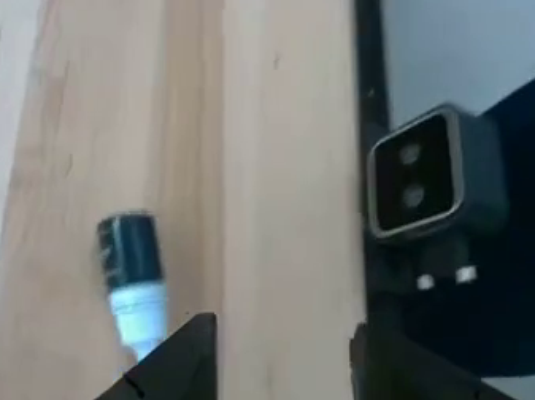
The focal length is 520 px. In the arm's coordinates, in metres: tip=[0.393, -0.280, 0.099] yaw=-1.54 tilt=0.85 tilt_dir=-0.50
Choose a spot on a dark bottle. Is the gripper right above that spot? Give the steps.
Dark bottle: at (129, 270)
Going straight down, the gripper lands at: (163, 376)
Gap right in the image ≈ -0.019 m
Gap up in the image ≈ 0.030 m
Image right, in the arm's axes = (cos(yaw), sin(yaw)) = (cos(-1.54), sin(-1.54)) = (0.031, -1.000)
Image up, in the arm's axes = (-sin(yaw), cos(yaw)) = (1.000, 0.031)
Move = gap right · image right + gap up · image up = -0.019 · (0.031, -1.000) + 0.030 · (1.000, 0.031) = (0.029, 0.020) m
Goal = tip + move = (0.393, -0.280) + (0.029, 0.020) = (0.422, -0.260) m
Distance to move = √(0.029² + 0.020²) = 0.035 m
Lined up (within 0.02 m)? 0.035 ≥ 0.02, so no
